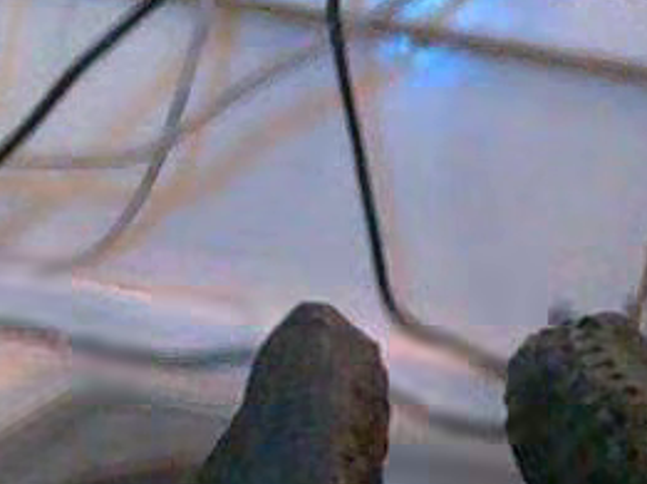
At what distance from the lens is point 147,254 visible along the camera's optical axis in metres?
0.554

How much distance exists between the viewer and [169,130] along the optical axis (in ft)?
1.672

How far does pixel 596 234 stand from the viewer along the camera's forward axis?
508mm

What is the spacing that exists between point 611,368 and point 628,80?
445 mm

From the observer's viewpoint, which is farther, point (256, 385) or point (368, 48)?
point (368, 48)

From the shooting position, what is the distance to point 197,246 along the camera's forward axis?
0.548 meters

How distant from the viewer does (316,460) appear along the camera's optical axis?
7.2 cm

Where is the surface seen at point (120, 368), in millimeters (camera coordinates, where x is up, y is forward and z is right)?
(-67, 524, -106)

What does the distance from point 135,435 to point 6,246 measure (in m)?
0.177

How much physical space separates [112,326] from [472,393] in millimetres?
199

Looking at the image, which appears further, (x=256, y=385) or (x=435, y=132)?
(x=435, y=132)

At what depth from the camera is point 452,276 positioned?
1.718 ft

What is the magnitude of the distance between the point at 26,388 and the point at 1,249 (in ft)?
0.392

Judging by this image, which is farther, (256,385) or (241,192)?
(241,192)

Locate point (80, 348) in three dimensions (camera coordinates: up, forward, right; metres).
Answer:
(-0.058, 0.545, -0.131)

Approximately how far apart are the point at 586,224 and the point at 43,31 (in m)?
0.305

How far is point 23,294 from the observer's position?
558mm

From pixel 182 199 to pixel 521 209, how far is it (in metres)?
0.182

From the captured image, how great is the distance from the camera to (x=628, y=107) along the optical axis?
1.644ft

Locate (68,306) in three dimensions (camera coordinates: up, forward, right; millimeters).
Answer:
(-36, 554, -139)

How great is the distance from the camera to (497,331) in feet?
1.715
